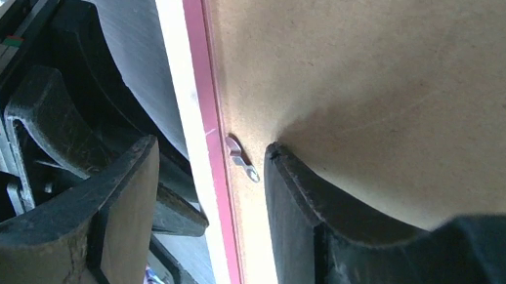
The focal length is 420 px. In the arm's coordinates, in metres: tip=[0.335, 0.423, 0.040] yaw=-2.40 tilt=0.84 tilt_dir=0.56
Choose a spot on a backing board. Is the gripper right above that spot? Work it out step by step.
Backing board: pixel (416, 2)
Spot straight below the gripper: (240, 125)
Offset right in the image ≈ 0.046 m
Offset up in the image ≈ 0.071 m
Image right, in the arm's axes = (cos(yaw), sin(yaw)) = (cos(-2.40), sin(-2.40)) = (-0.737, -0.675)
Image up, in the arm's axes = (-sin(yaw), cos(yaw)) = (0.675, -0.737)
Move = offset right × image right + offset up × image up = 0.046 × (-0.737, -0.675) + 0.071 × (0.675, -0.737) = (0.014, -0.083) m
Target = tip + move = (0.335, 0.423) + (0.014, -0.083) = (0.349, 0.340) m
Length of the move = √(0.014² + (-0.083)²) = 0.084 m
Lined up (within 0.02 m)? 0.084 ≥ 0.02, so no
